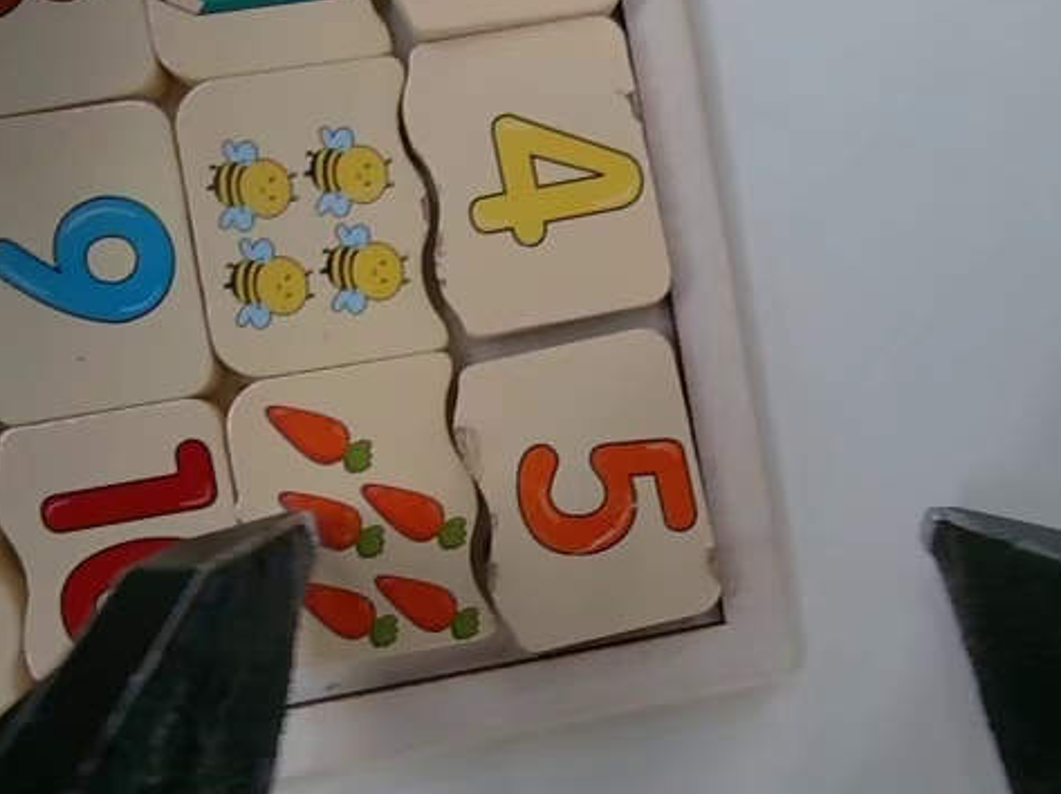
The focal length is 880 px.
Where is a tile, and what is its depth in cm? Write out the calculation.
Location: (68, 229)
Edges: (44, 115), (100, 408)
Span in pixels = sqrt((100 - 44)^2 + (408 - 115)^2) = 298 px
Physical span ≈ 3.5 cm
Distance = focal length * physical span / span in pixels = 880 * 3.5 / 298 = 10.3 cm
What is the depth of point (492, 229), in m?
0.104
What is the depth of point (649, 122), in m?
0.106
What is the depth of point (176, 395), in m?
0.104
